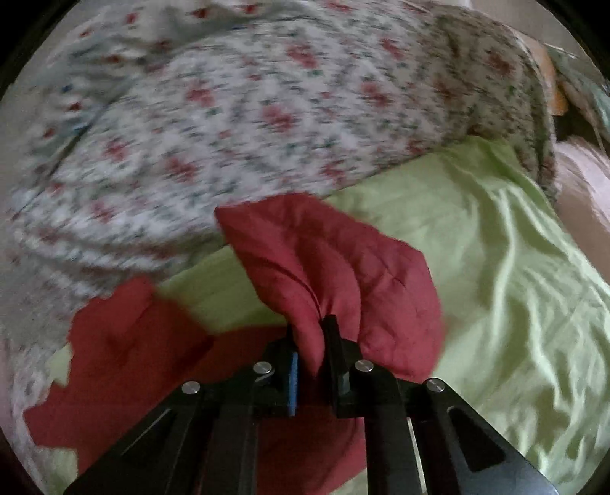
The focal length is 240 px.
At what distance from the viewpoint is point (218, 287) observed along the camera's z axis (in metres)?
0.32

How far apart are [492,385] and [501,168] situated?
1.080ft

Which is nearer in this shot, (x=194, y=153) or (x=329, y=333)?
(x=329, y=333)

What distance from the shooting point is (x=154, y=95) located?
21.5cm

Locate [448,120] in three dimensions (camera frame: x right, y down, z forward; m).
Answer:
(0.244, -0.247, 0.303)

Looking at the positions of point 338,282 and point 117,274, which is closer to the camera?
point 338,282

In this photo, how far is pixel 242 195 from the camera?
0.31 m

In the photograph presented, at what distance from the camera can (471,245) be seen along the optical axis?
236 mm

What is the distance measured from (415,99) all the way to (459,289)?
29.9cm

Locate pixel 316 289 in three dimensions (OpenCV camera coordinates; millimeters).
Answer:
(4, 15, 122)

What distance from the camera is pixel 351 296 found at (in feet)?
0.41

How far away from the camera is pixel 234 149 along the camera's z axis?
0.915 ft

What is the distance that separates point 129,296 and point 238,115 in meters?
0.30

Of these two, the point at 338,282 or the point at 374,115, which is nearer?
the point at 338,282

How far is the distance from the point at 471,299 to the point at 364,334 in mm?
161

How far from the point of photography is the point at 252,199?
0.31m

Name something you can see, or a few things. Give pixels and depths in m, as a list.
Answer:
- quilt [229,114]: 0.256 m

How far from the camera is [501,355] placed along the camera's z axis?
154mm
